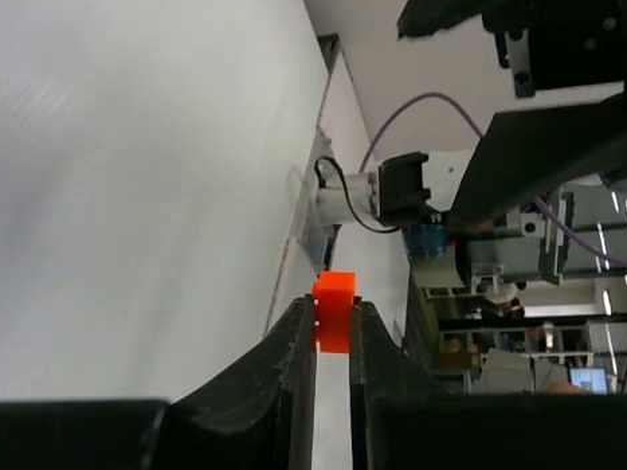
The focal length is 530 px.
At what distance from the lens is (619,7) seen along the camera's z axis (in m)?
0.182

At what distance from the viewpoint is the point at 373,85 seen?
921 millimetres

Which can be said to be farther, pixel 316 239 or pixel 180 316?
pixel 316 239

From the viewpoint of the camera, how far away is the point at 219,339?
1.524 feet

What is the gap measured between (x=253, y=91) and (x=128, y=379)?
0.333m

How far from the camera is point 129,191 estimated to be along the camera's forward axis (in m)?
0.375

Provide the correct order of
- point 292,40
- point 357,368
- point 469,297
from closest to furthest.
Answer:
point 357,368 → point 292,40 → point 469,297

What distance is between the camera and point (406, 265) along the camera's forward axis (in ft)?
4.215

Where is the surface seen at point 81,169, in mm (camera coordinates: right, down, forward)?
(-142, -40, 336)

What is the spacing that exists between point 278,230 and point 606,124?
0.442 m

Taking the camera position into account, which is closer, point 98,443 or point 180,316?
point 98,443

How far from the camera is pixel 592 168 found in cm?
18.3

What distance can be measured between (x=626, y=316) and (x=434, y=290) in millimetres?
1906

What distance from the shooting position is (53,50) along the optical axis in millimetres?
324

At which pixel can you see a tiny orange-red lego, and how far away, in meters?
[334,310], 0.140 meters

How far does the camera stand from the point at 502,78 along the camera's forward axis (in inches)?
34.02

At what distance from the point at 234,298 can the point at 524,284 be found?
17.684ft

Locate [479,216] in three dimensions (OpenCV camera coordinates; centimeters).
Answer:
(5.7, -0.6, 17.7)
